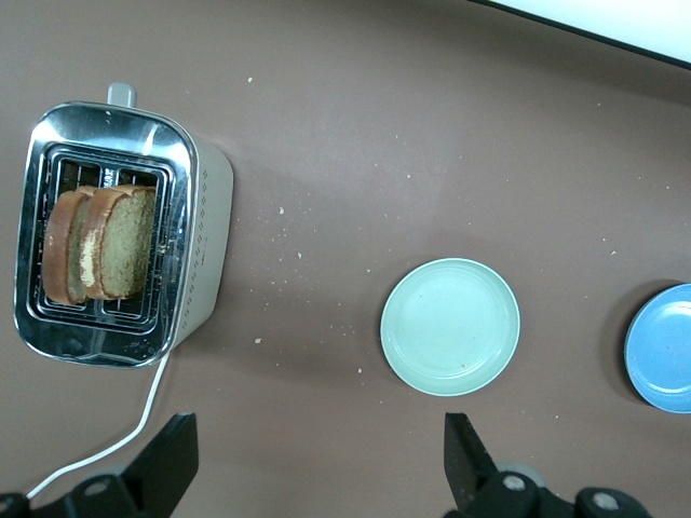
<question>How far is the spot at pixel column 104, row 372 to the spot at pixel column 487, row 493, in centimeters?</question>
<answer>About 61.7 cm.</answer>
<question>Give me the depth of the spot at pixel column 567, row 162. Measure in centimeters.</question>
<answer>It's roughly 59.0 cm from the lens.</answer>
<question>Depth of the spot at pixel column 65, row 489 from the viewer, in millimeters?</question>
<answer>That's 594 mm.</answer>
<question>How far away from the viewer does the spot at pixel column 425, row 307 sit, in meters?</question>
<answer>Roughly 0.592 m from the viewpoint.</answer>
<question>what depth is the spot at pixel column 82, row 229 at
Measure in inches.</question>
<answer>It's 13.4 in away.</answer>
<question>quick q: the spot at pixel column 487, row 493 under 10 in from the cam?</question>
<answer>yes</answer>
